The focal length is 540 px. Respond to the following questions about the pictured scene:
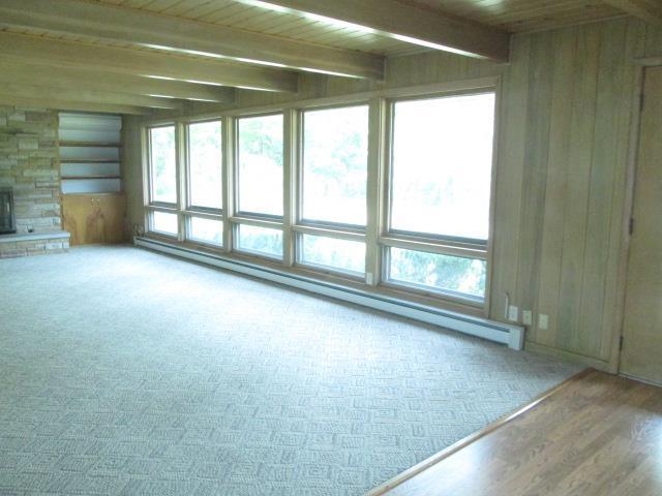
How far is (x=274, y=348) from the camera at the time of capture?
14.0 feet

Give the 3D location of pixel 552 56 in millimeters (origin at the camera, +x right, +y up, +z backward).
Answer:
(1617, 1399, -3957)

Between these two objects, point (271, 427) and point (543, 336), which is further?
point (543, 336)

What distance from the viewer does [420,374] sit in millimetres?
3760

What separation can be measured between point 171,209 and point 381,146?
4578 mm

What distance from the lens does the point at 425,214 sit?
510 centimetres

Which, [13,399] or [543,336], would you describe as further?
[543,336]

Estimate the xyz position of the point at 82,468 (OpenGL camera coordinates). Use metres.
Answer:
(-1.16, -1.03, -2.54)

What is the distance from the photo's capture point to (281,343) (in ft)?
14.4

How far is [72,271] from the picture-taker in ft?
23.6

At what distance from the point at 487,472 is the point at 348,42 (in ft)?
11.5

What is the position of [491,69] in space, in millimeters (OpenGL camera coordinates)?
(1289, 1430, -4352)

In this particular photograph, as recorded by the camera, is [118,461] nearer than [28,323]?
Yes

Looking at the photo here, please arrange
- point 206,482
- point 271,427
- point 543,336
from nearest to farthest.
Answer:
point 206,482 → point 271,427 → point 543,336

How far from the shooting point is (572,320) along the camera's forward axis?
3994 mm

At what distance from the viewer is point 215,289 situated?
617cm

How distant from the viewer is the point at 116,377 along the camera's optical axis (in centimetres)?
363

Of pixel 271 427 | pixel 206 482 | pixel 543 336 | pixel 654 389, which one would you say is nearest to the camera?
pixel 206 482

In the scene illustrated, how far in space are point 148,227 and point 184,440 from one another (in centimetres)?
719

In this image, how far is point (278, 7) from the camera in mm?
2959

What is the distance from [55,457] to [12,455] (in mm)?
209

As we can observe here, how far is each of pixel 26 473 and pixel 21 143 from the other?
7.27 metres

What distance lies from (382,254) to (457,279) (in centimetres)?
90
